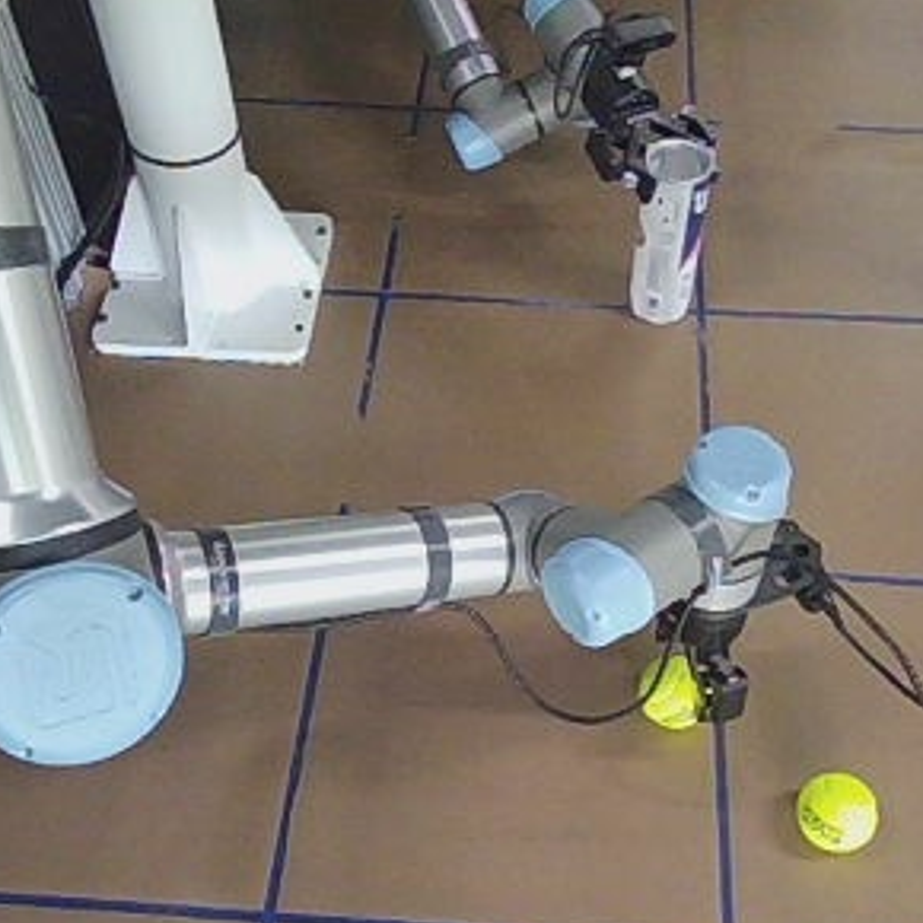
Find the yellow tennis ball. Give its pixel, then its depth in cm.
(838, 810), 101.9 cm
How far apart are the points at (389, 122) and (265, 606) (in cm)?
110.9
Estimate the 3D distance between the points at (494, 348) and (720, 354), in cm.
27.5
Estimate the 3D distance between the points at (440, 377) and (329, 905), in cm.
65.2
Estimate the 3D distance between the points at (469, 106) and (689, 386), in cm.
46.4
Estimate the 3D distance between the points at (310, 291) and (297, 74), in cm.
52.3
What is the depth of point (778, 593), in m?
0.97
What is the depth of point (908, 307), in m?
1.48
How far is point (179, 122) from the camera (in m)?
1.23
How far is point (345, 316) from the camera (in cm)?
146.1
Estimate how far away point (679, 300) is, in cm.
141.6
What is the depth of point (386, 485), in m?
1.30
